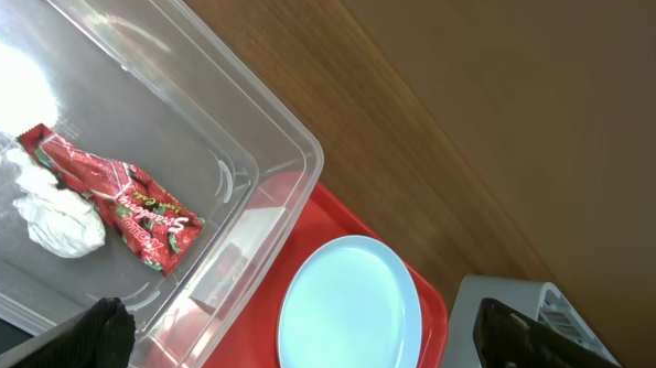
- Camera frame vertical offset sign from the tool axis for the plate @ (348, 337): Down.
- claw tip to the white tissue distance: 19.7 cm.
- the red wrapper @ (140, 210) distance (gripper tips): 21.3 cm.
